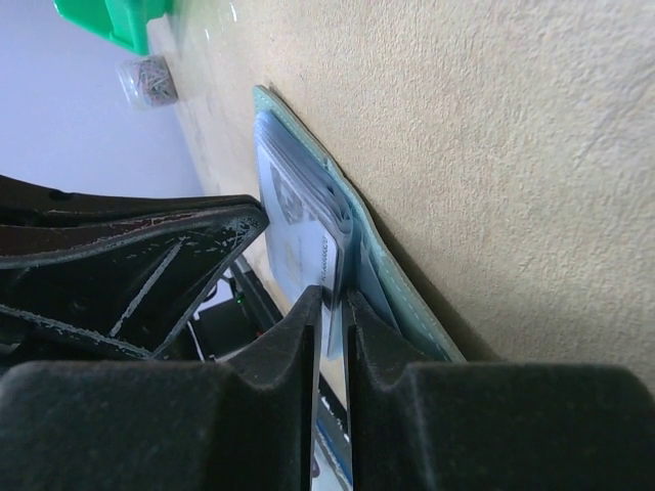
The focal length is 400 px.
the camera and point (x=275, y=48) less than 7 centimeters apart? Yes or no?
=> no
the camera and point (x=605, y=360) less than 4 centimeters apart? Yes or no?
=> no
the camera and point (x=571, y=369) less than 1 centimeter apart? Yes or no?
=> no
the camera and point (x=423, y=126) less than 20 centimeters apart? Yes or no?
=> yes
